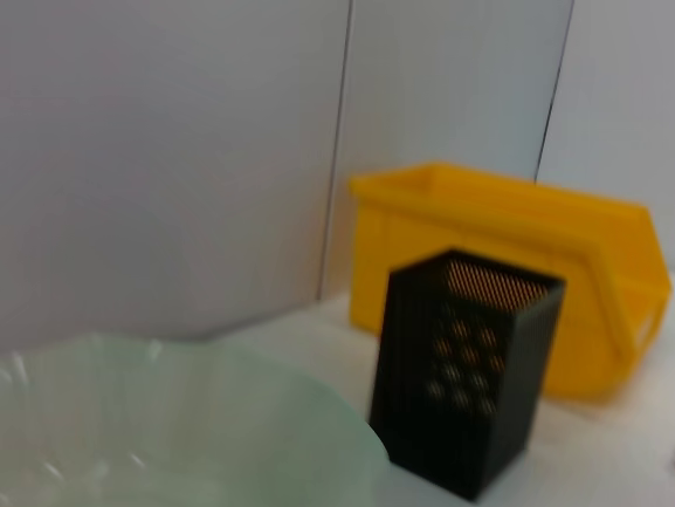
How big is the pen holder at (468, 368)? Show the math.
Physical size ≈ 12.9 cm
Edge pixels: (429, 482), (483, 255)
Size in the image = sqrt((483 - 429)^2 + (482 - 255)^2) = 233 px
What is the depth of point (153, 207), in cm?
43.3
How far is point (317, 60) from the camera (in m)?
0.508
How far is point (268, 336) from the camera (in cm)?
52.3
